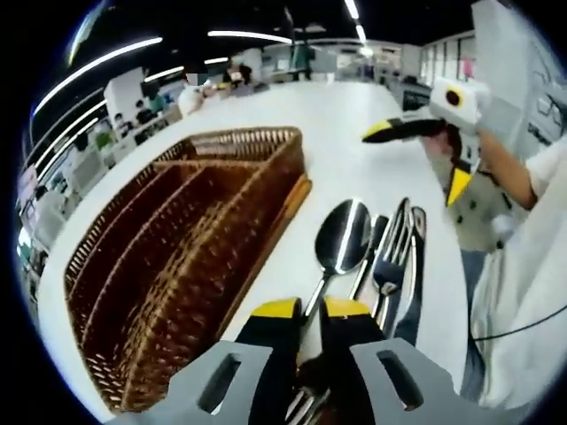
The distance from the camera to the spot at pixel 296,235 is 0.165 m.
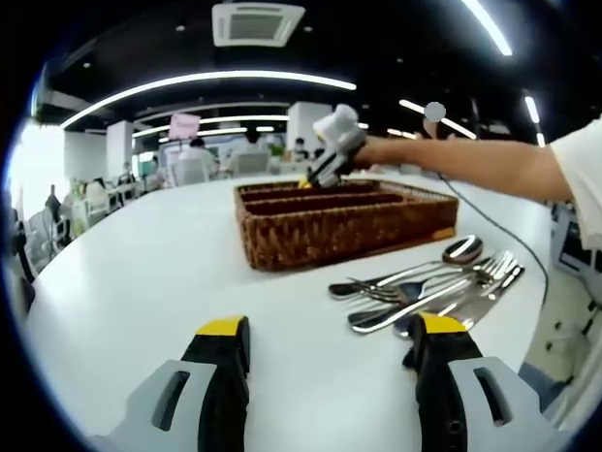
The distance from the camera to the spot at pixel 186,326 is 0.115 m.
